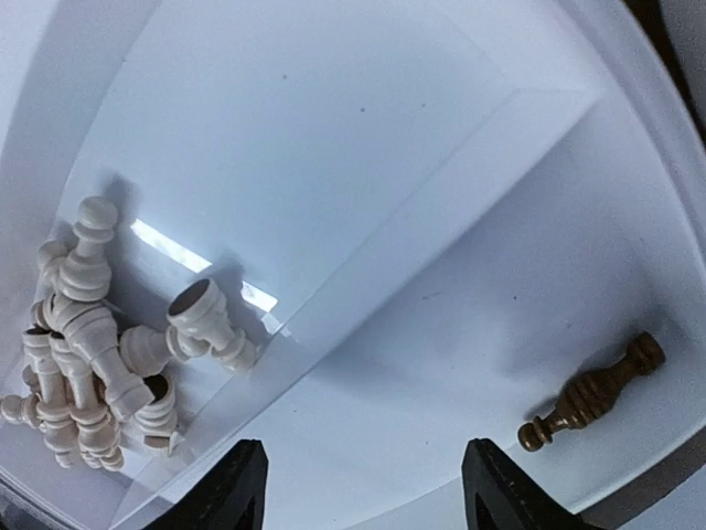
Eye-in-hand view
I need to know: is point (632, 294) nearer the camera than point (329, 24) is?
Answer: No
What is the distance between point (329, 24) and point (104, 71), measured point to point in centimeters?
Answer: Estimated: 6 centimeters.
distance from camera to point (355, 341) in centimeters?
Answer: Maybe 10 centimeters.
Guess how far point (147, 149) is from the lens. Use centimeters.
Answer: I'd estimate 8 centimeters.
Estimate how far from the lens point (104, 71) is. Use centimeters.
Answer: 7 centimeters or so.
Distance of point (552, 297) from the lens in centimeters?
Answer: Looks like 10 centimeters.
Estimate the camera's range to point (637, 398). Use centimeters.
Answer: 9 centimeters.
